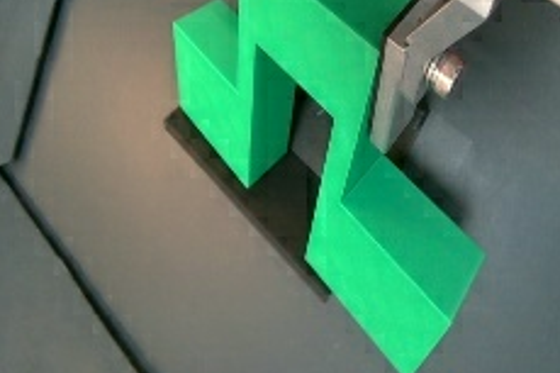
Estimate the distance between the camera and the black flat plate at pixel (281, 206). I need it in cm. approximately 20.8 cm
